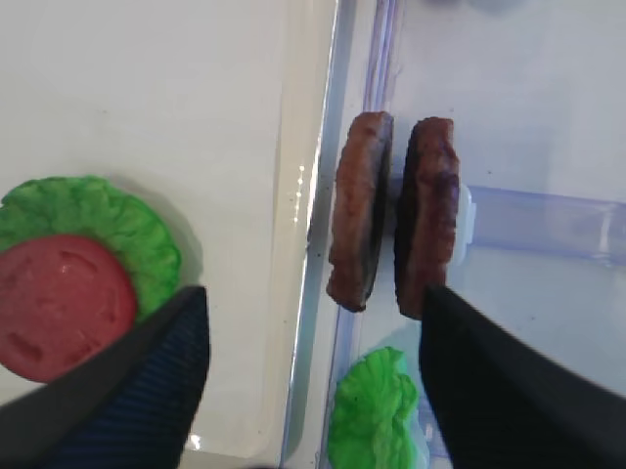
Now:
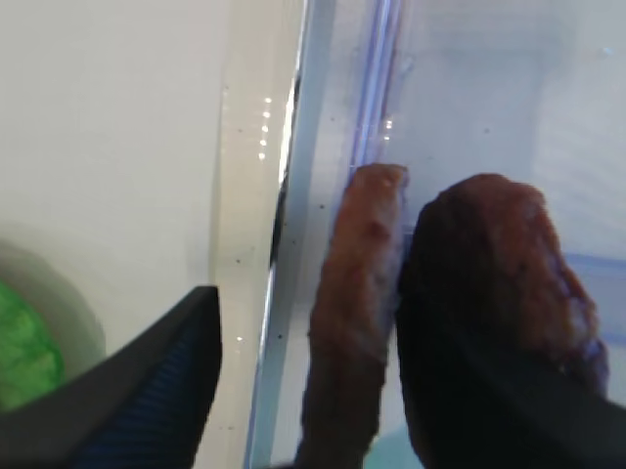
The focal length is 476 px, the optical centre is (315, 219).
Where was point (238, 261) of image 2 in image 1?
[291, 199]
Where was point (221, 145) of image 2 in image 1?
[281, 122]
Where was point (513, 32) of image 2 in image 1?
[463, 47]
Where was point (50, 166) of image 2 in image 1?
[176, 138]
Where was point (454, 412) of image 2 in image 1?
on the gripper
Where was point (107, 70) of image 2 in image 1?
[214, 79]
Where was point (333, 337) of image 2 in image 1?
[346, 177]
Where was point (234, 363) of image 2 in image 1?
[287, 272]
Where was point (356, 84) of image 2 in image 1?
[366, 82]
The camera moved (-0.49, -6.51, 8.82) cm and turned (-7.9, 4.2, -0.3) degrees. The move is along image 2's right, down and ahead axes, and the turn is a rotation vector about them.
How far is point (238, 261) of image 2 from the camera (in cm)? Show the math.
In image 1: (291, 199)
Lens distortion: small
Without the rotation = (291, 199) rotated by (7.9, -4.2, 0.3) degrees = (255, 132)
Parallax in y = 132 - 261 = -129 px
Pixels from centre = 132 - 219 = -87 px
Depth = (focal length · move down - pixels from centre · move ahead) / parallax = (476 · (-6.51) - (-87) · 8.82) / (-129) = (-3098.76 - (-767.34)) / (-129) = -2331.42 / (-129) = 18.1 cm
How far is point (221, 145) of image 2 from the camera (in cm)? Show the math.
In image 1: (281, 122)
Lens distortion: small
Without the rotation = (281, 122) rotated by (7.9, -4.2, 0.3) degrees = (244, 50)
Parallax in y = 50 - 145 = -95 px
Pixels from centre = 50 - 219 = -169 px
Depth = (focal length · move down - pixels from centre · move ahead) / parallax = (476 · (-6.51) - (-169) · 8.82) / (-95) = (-3098.76 - (-1490.58)) / (-95) = -1608.18 / (-95) = 16.9 cm
